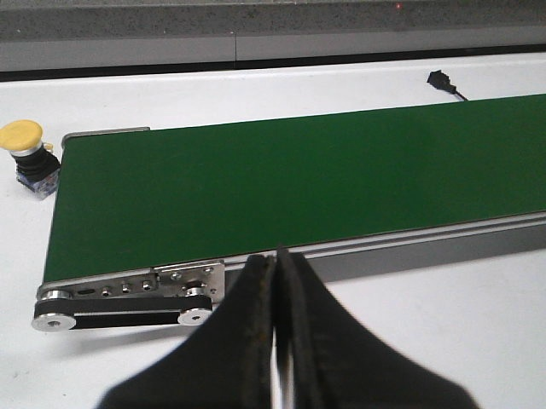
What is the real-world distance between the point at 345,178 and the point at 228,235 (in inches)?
4.74

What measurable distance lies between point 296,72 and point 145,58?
0.674 feet

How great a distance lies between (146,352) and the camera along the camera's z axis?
0.339 m

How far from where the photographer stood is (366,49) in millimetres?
609

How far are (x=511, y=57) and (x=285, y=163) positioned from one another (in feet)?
1.559

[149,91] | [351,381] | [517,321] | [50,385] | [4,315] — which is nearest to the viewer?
[351,381]

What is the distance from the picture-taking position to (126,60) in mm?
557

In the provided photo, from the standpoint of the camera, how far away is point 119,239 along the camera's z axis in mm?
324

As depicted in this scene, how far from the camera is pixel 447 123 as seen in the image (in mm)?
433

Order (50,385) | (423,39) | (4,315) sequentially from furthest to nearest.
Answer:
(423,39) > (4,315) > (50,385)

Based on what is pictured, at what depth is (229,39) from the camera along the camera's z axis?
55.5 cm

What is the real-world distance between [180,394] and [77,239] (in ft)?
0.980

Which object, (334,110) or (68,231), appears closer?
(68,231)

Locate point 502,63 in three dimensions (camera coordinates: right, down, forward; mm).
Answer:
(346, -184, 637)

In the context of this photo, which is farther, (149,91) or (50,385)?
(149,91)

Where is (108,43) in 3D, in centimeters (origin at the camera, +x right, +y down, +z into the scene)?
(-20.7, -17.9, 53.0)

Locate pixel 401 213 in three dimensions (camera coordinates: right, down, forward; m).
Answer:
(0.108, 0.024, 0.356)

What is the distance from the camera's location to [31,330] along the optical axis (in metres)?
0.344

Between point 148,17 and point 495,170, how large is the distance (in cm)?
42.0

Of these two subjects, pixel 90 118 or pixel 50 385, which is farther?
pixel 90 118

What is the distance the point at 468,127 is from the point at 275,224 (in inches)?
9.25

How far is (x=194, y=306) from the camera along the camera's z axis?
0.318 metres

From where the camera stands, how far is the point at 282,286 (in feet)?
0.366
